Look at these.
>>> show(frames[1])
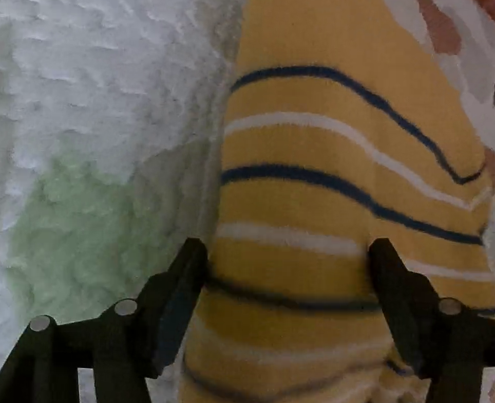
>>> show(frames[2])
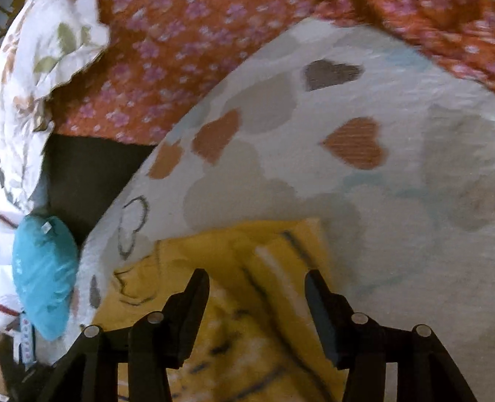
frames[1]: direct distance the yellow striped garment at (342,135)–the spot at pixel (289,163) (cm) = 2.6
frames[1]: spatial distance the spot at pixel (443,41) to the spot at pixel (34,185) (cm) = 39.4
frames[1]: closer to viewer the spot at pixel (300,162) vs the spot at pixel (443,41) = spot at pixel (300,162)
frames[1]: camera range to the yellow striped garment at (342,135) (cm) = 11.8
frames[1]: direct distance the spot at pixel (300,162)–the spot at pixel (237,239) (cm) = 3.5
